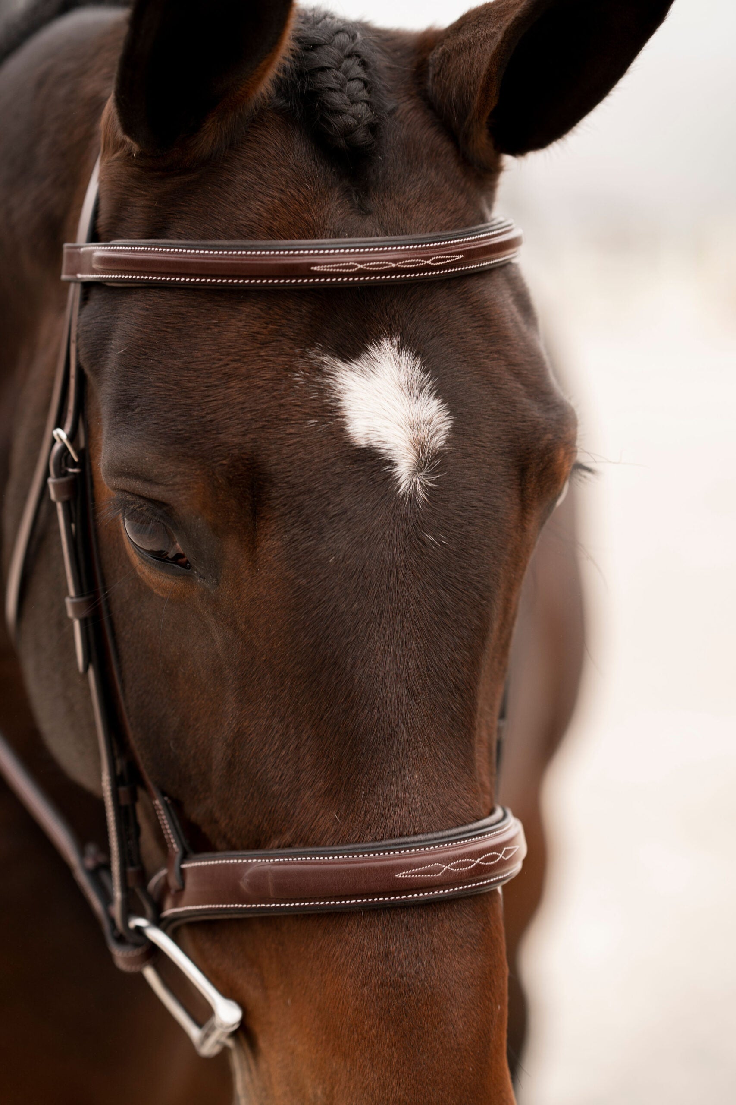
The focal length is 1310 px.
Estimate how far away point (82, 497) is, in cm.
78.5
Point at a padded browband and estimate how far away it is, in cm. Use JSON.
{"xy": [294, 259], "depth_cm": 67.7}
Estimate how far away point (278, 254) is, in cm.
67.8
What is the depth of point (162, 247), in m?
0.69
